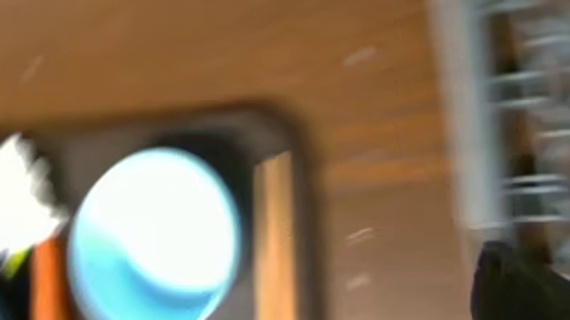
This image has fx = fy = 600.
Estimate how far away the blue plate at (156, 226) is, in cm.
40.9
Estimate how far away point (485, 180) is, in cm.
27.3
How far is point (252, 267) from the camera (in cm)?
41.3
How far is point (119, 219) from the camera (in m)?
0.435
